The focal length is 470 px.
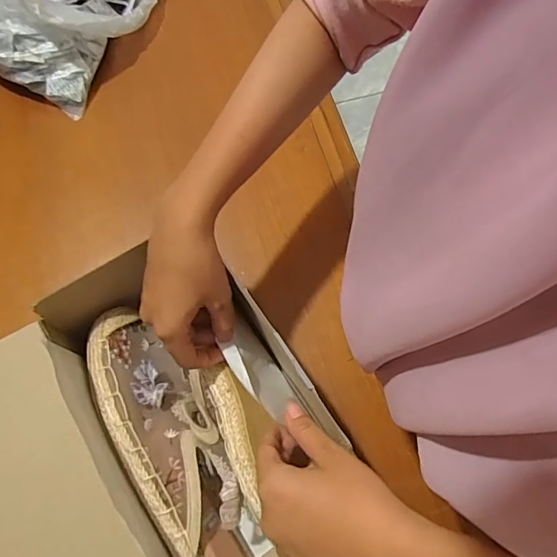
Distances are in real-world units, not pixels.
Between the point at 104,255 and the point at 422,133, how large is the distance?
1.344 ft

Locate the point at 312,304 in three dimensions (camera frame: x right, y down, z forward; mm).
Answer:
(35, 25, 484)

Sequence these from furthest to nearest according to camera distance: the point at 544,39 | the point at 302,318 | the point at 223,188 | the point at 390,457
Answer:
the point at 302,318 → the point at 390,457 → the point at 223,188 → the point at 544,39

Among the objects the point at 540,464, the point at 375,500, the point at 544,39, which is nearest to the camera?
the point at 544,39

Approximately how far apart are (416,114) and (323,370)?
0.301 meters

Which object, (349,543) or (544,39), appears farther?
(349,543)

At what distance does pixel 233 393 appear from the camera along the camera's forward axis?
1.284 feet

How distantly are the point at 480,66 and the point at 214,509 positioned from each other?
1.205ft

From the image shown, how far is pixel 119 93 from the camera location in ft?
1.926

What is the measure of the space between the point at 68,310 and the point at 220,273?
142 millimetres

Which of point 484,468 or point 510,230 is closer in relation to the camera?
point 510,230

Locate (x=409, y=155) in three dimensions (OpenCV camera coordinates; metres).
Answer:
(0.061, -0.058, 0.215)

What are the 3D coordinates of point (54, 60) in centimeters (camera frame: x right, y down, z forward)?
(-27.5, -26.9, 56.2)

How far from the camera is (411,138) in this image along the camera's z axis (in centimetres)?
21.1

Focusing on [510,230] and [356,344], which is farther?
[356,344]

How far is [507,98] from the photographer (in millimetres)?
168

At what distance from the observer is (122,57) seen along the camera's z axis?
59.7 centimetres

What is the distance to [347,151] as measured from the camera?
546 mm

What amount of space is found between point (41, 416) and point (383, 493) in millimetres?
249

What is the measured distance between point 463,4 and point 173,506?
35.8 cm

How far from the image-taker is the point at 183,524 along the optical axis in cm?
35.2

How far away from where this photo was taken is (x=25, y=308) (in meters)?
0.500

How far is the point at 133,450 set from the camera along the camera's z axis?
361mm
